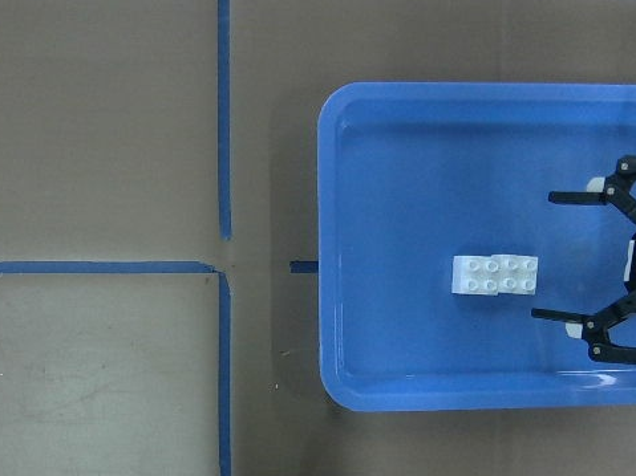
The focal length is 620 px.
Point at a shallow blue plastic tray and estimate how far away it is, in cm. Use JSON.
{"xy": [438, 171], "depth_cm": 52.9}
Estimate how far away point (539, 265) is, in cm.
53.7
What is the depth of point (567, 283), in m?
0.538
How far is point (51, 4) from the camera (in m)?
0.508
